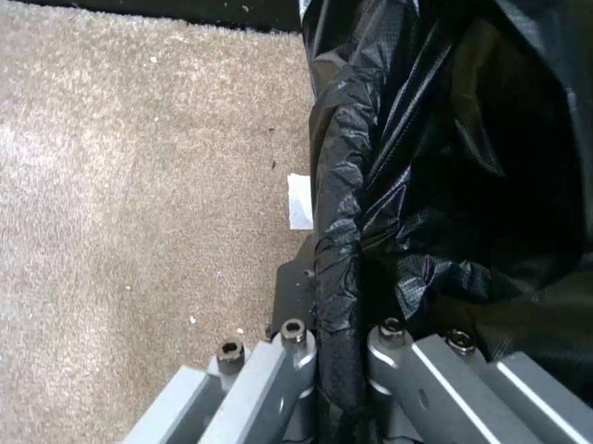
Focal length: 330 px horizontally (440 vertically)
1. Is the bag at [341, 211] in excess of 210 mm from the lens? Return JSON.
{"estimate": false}
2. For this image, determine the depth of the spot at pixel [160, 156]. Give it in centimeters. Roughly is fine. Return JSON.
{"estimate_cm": 38}
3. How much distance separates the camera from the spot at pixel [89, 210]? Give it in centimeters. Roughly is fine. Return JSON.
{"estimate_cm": 35}
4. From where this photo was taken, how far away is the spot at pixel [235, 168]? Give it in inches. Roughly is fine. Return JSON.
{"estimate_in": 15}
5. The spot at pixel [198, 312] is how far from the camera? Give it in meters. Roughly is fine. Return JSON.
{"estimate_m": 0.34}
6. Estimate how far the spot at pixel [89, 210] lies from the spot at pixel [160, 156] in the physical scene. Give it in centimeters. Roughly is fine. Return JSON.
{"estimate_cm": 8}
